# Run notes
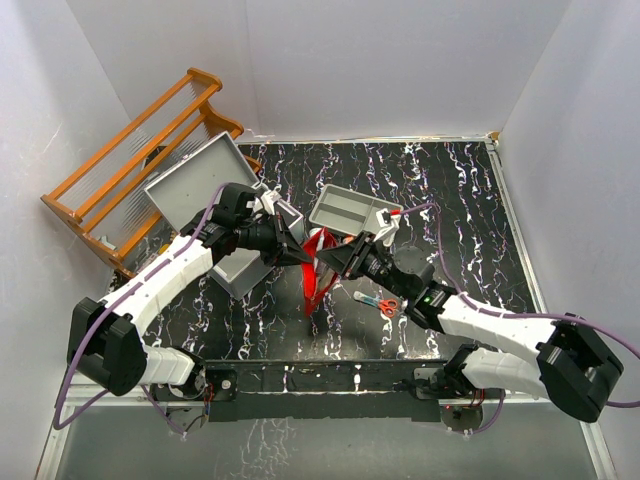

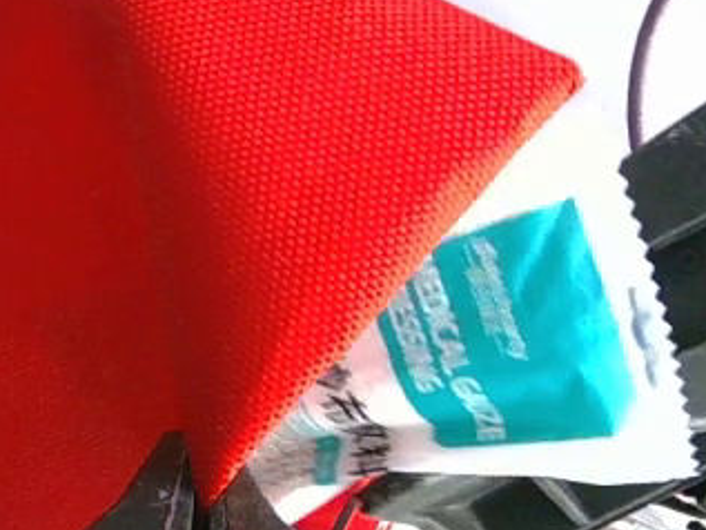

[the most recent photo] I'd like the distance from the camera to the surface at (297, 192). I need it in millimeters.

The camera is 114 mm from the surface at (297, 192).

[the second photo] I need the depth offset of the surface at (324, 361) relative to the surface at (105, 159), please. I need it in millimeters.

Roughly -28 mm.

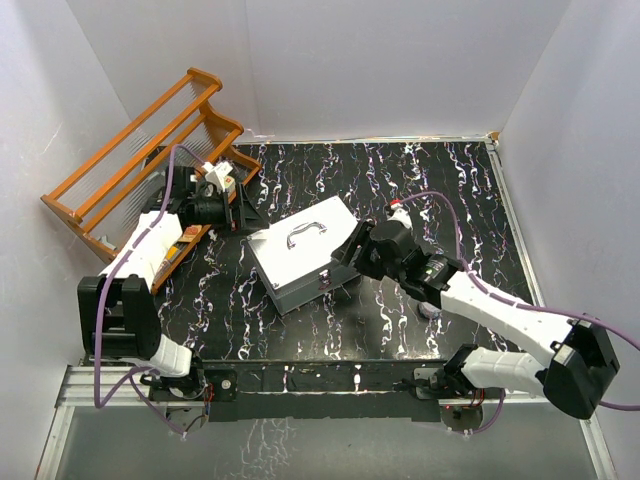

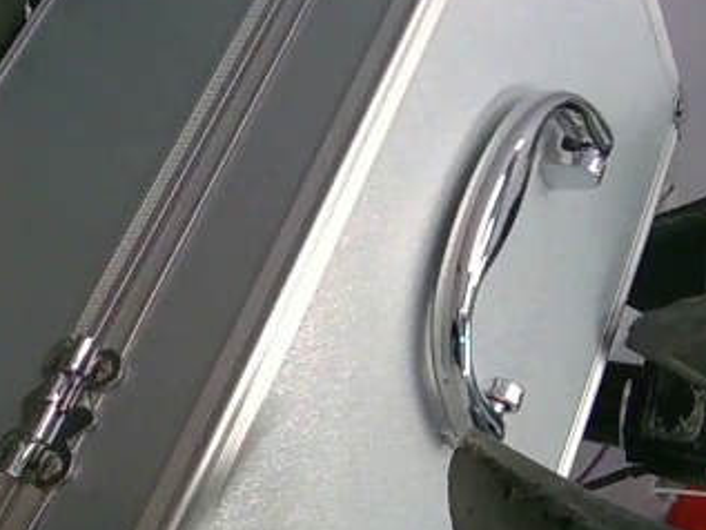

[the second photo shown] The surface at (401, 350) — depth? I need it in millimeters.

Looks like 140 mm.

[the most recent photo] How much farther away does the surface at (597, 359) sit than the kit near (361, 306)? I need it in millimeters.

Roughly 110 mm.

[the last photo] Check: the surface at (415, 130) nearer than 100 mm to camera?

no

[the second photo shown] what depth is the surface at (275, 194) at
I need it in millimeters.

Roughly 114 mm.

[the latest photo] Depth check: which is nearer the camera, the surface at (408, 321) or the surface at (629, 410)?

Looks like the surface at (408, 321).

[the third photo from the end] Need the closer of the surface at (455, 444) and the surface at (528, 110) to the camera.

The surface at (528, 110) is nearer.

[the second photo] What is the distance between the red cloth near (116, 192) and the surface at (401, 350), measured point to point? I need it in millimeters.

52 mm or so.

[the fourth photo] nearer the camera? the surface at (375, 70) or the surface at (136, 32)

That would be the surface at (375, 70).

